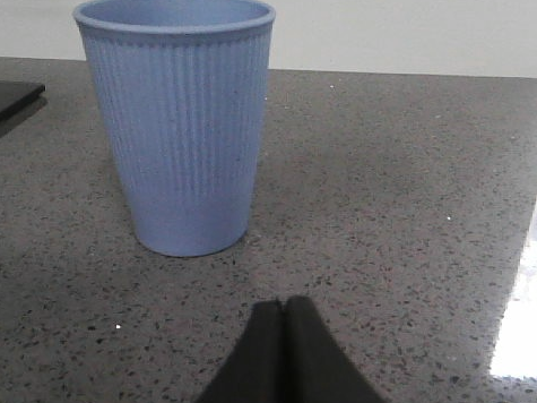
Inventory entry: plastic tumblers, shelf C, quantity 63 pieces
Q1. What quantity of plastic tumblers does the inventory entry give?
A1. 63 pieces

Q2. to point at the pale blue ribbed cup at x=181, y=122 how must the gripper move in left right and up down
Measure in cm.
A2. left 4.1, up 1.9

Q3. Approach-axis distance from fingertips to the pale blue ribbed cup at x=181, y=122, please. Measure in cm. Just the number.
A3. 11.6

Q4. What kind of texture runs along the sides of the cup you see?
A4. Fine vertical ribs

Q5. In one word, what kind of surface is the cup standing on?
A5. Countertop

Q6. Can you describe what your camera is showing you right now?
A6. A blue plastic-looking cup stands upright on a dark speckled surface, with a pale wall behind it. Part of a dark object shows at the left edge, and a bright patch of light shows at the right. The dark tip of what looks like my gripper is at the bottom of the view.

